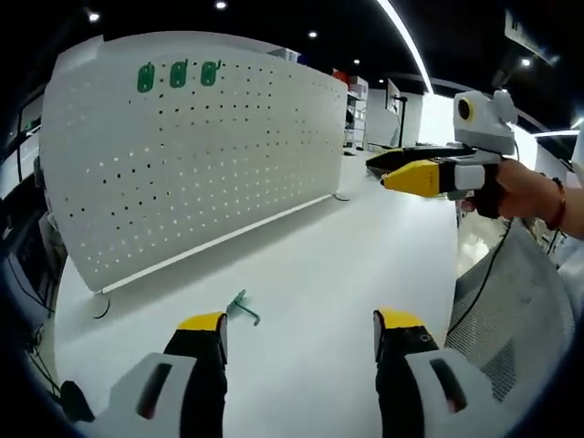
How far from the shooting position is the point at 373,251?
1.199 ft

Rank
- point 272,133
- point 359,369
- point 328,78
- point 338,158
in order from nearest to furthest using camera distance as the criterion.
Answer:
point 359,369
point 272,133
point 328,78
point 338,158

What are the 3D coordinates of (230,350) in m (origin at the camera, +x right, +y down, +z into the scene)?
(-0.077, 0.148, 0.180)

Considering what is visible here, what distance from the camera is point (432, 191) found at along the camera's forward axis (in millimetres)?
125

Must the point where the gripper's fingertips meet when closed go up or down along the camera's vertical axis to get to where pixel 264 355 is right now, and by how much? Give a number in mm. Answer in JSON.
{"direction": "down", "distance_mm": 99}

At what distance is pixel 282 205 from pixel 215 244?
18.6 cm

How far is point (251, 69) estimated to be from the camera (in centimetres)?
25.8

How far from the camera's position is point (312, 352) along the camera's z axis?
187 millimetres

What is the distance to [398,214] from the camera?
0.527 m

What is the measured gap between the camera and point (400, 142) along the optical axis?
1.825 m

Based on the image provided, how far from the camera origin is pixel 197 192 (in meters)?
0.294

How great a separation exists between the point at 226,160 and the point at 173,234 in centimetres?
16.0

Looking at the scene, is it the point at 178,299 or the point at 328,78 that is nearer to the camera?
the point at 178,299

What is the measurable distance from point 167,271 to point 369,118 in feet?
18.114

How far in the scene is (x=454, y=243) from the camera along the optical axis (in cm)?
39.8

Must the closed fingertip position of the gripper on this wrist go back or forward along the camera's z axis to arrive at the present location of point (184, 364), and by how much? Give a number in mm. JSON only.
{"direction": "back", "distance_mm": 77}

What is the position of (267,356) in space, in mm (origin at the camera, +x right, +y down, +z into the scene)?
(-33, 150, 180)

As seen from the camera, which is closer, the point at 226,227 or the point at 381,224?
the point at 226,227

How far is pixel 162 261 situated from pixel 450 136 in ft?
19.291

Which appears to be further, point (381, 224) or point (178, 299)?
point (381, 224)

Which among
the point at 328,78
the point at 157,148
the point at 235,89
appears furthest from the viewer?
the point at 328,78

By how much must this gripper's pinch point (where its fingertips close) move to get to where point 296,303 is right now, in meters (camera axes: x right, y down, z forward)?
(0.002, 0.060, 0.129)

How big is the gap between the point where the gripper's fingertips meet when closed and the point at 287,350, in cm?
11.6

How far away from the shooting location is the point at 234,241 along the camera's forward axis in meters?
0.373

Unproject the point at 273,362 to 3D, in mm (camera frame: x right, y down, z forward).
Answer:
(-26, 155, 173)

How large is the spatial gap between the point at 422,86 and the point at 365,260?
5812mm

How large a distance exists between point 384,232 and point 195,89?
1.592ft
